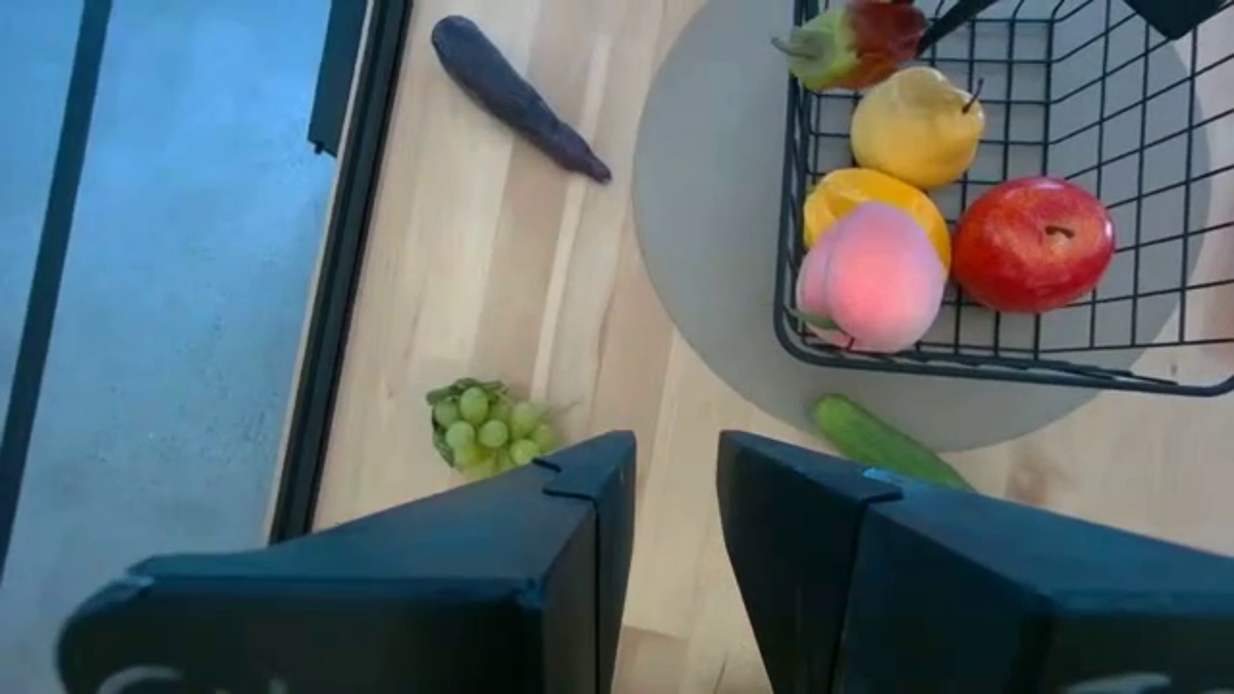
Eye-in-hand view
**Question:** Which side of the yellow fruit at (918, 118) needs a block so the purple eggplant can't slide sideways into it, right or left, from the camera's view?
(a) left (b) right
**Answer:** (a) left

**Question:** If this photo were flipped vertically, which side would the cucumber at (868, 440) be on, left or right?
(a) left (b) right
**Answer:** (b) right

**Question:** If you read the photo like a line of Hebrew text, does the cucumber come before or after the middle?
(a) after (b) before
**Answer:** (b) before

**Question:** Which way would a fan aimed from the yellow fruit at (918, 118) at the purple eggplant push the air, left or right as seen by the camera?
(a) right (b) left
**Answer:** (b) left

